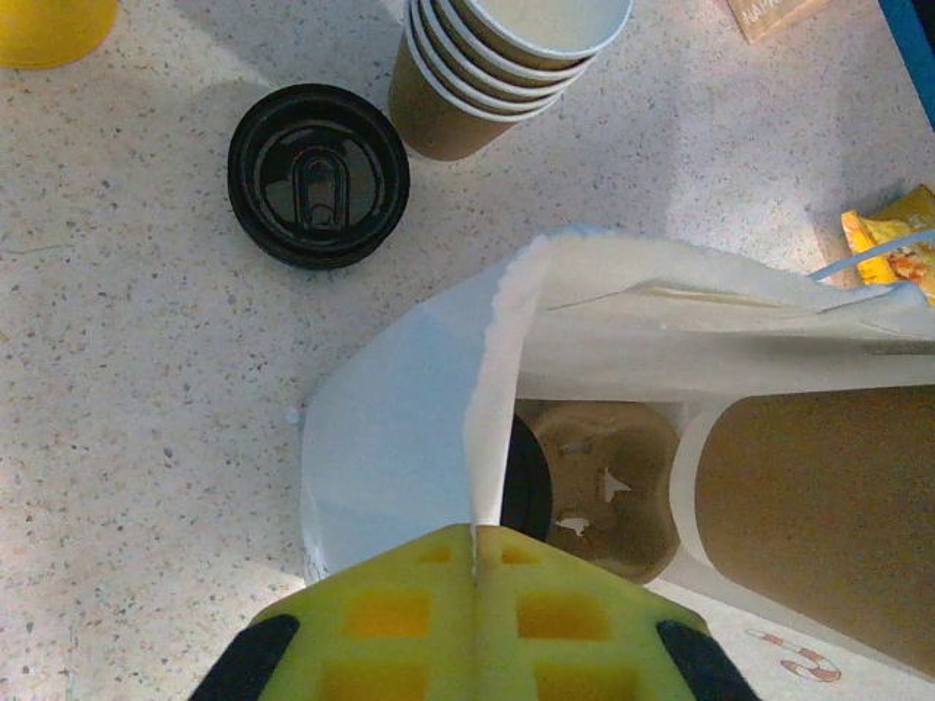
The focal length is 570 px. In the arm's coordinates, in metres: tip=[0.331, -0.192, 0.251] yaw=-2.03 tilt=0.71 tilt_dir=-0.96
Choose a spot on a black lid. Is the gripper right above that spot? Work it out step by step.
Black lid: pixel (316, 159)
Spot straight below the gripper: (310, 466)
Gap right in the image ≈ -0.007 m
Gap up in the image ≈ 0.163 m
Image right, in the arm's axes = (cos(yaw), sin(yaw)) = (cos(-2.03), sin(-2.03)) = (-0.443, -0.896)
Image up, in the arm's axes = (-sin(yaw), cos(yaw)) = (0.896, -0.443)
Move = gap right × image right + gap up × image up = -0.007 × (-0.443, -0.896) + 0.163 × (0.896, -0.443) = (0.149, -0.066) m
New position = tip + move = (0.331, -0.192) + (0.149, -0.066) = (0.480, -0.258) m
Length of the move = √(0.149² + (-0.066)²) = 0.163 m
Lined up (within 0.02 m)? 0.163 ≥ 0.02, so no
